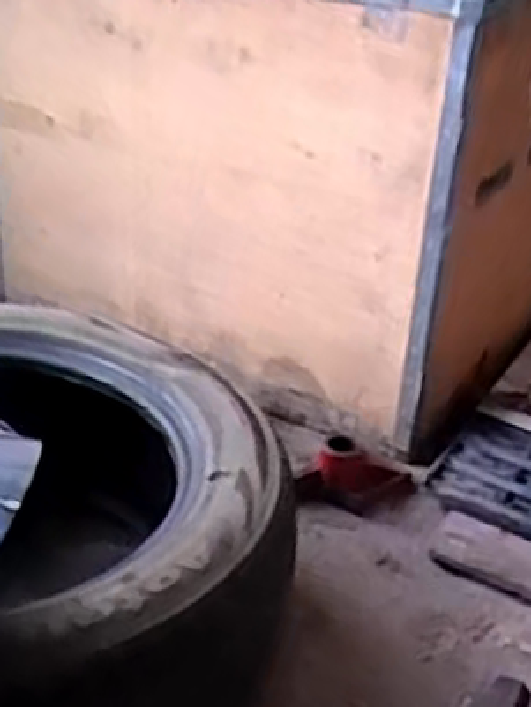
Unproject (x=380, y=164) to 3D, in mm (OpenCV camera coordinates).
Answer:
(118, -193, 1209)

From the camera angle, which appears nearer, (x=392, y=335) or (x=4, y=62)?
(x=392, y=335)

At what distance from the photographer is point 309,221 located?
129.7 cm

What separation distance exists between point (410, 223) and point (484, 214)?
0.14 meters

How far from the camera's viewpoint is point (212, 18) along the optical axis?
1229 mm

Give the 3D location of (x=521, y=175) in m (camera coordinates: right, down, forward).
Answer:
(0.292, -0.201, 1.340)

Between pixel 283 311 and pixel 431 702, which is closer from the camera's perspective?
pixel 431 702

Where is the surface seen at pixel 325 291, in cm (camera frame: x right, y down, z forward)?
(6.8, -6.9, 132.0)

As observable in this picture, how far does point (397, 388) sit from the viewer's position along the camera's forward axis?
133.4cm

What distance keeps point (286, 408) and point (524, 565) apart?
1.239 ft

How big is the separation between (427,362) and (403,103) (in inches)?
12.31

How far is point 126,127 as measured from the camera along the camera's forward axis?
1.37 m

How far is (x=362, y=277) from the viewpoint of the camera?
129.0 centimetres

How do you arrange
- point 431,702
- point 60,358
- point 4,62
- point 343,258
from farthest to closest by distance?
point 4,62 → point 343,258 → point 60,358 → point 431,702

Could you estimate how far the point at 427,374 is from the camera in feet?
4.39

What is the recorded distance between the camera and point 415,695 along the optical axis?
1041mm

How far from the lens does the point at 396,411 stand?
4.403 ft

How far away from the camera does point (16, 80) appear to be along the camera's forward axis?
1.42 m

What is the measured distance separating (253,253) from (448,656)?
524 mm

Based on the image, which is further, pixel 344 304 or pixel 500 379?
pixel 500 379

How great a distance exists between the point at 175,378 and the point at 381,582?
310 millimetres

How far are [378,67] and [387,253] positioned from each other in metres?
0.20

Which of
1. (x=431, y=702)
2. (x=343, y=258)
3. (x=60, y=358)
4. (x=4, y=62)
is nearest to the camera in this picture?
(x=431, y=702)
